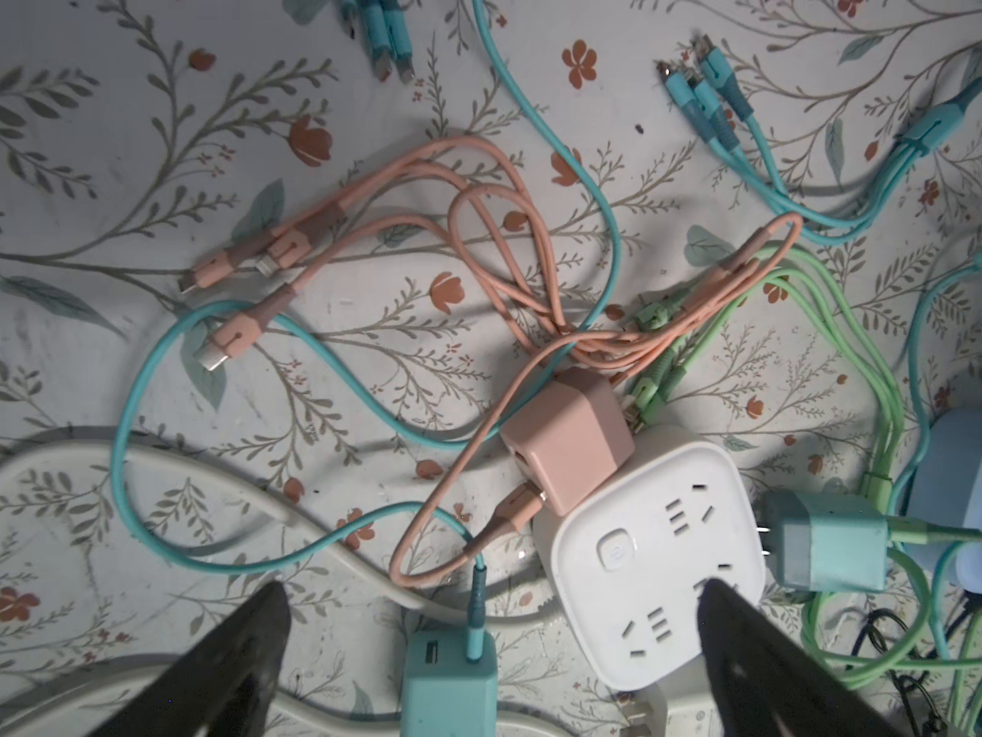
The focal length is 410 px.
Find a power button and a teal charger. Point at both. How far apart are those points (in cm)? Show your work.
Power button: at (616, 546), depth ~ 17.7 cm
Teal charger: at (448, 686), depth ~ 17.2 cm
Difference across the image ~ 8.9 cm
Depth difference = 17.7 - 17.2 = 0.5 cm
Distance = sqrt(difference across the image**2 + depth difference**2) = sqrt(8.9**2 + 0.5**2) = 8.9 cm
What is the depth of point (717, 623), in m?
0.086
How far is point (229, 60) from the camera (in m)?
0.151
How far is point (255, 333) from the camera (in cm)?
15.1
